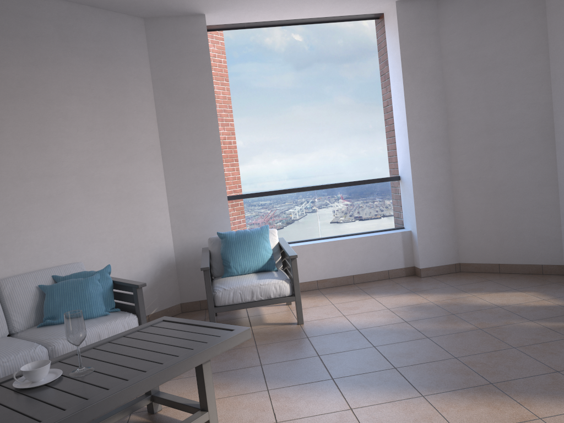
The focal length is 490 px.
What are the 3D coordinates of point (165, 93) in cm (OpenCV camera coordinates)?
(-114, -115, 476)

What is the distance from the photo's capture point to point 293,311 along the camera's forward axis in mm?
4518

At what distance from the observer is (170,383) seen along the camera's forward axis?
3.19 metres

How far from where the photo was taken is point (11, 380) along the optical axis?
7.37 ft

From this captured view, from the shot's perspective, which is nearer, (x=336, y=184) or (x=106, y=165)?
(x=106, y=165)

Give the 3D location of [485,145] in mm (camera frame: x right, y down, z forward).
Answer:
(2075, -677, 4981)

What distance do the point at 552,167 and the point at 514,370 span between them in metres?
2.59

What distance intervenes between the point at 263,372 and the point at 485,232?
306cm

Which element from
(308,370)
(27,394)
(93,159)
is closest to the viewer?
(27,394)

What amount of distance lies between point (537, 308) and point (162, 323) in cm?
286

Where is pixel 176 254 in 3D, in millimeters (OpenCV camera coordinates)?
(-1051, 425, 4866)

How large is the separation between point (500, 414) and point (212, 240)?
289 centimetres

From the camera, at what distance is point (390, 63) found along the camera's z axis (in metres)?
5.36

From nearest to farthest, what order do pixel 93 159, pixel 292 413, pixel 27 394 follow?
pixel 27 394 → pixel 292 413 → pixel 93 159

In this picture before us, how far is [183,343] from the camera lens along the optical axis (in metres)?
2.50

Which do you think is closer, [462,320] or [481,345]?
[481,345]

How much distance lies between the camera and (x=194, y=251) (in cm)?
489

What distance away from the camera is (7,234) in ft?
11.9

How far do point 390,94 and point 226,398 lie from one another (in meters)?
3.86

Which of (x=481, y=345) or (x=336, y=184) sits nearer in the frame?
(x=481, y=345)

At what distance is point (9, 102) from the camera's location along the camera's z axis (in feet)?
12.1

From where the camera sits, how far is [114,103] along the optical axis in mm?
4391

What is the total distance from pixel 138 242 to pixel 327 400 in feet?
8.31
